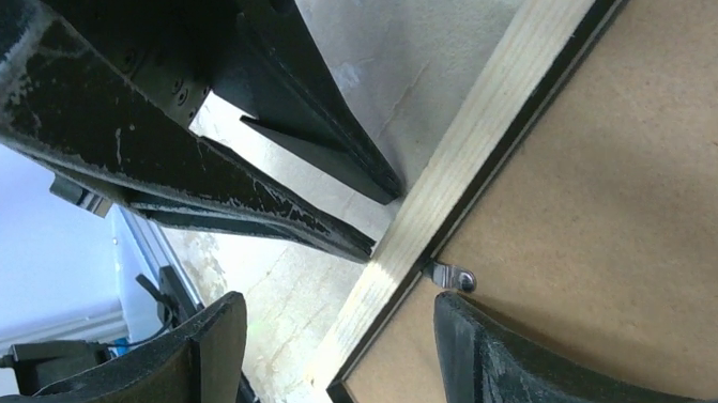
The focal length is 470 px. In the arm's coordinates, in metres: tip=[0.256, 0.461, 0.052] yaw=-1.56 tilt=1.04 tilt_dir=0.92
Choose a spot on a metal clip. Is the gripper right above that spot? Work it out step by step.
Metal clip: pixel (452, 277)
Going straight down, the gripper lands at: (388, 286)
Error right in the picture: about 0.020 m
Error up in the picture: about 0.008 m
Picture right, in the arm's axes = (cos(yaw), sin(yaw)) = (cos(-1.56), sin(-1.56)) = (0.011, -1.000)
Picture up, in the arm's axes = (-sin(yaw), cos(yaw)) = (1.000, 0.011)
Move = error right * picture right + error up * picture up = 0.020 * (0.011, -1.000) + 0.008 * (1.000, 0.011) = (0.008, -0.020) m
Goal = tip + move = (0.256, 0.461) + (0.008, -0.020) = (0.264, 0.441) m
Length of the move = sqrt(0.008^2 + (-0.020)^2) = 0.022 m
Lined up (within 0.02 m)? 0.022 >= 0.02, so no
